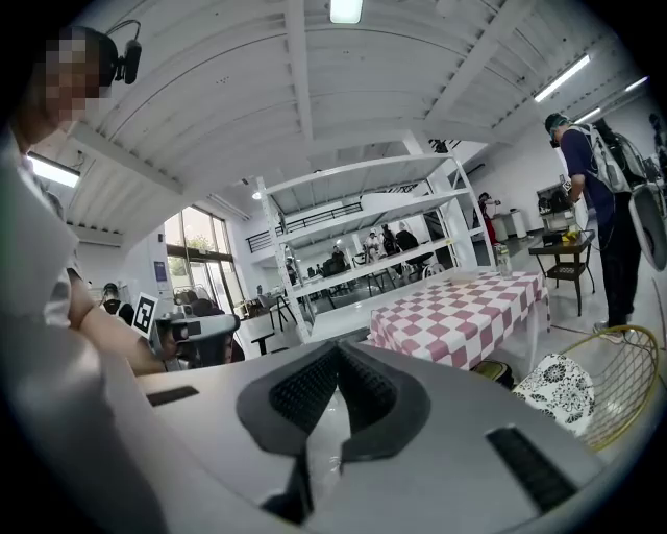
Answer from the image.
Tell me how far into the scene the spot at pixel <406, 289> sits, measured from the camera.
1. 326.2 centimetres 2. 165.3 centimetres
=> 2.
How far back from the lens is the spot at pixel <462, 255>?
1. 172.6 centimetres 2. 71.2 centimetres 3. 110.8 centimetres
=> 1.
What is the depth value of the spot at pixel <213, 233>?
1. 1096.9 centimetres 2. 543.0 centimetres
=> 2.
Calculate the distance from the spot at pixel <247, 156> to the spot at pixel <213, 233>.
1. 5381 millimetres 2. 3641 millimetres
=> 1.
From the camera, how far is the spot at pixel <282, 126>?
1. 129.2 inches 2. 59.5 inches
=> 2.
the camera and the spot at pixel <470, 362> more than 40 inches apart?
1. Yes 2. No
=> 2.
